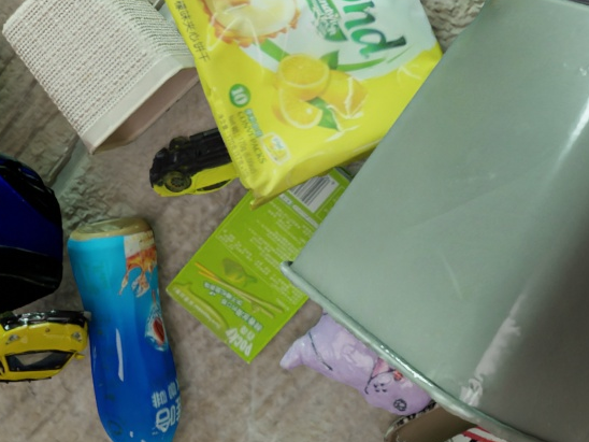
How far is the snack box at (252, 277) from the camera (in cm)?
72.2
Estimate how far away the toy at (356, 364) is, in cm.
71.1
